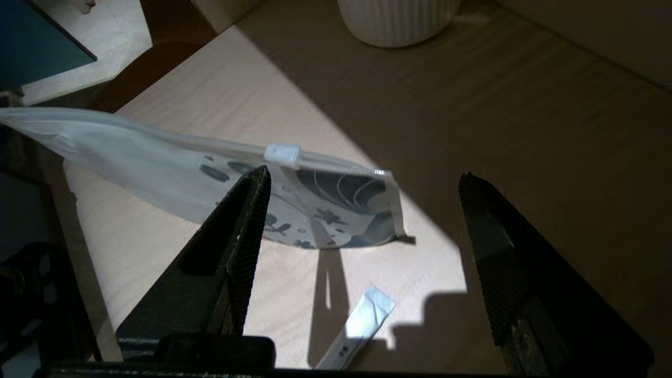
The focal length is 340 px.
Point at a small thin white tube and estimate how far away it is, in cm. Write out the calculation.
Position in the image: (374, 307)
Edge pixels: (344, 326), (367, 341)
Size in the image = sqrt((367 - 344)^2 + (341 - 326)^2) = 27 px
Actual size: about 1.3 cm
Depth = focal length * actual size / size in the image = 340 * 1.3 / 27 = 16.4 cm
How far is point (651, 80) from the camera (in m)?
0.192
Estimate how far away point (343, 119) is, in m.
0.234
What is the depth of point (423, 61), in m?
0.237
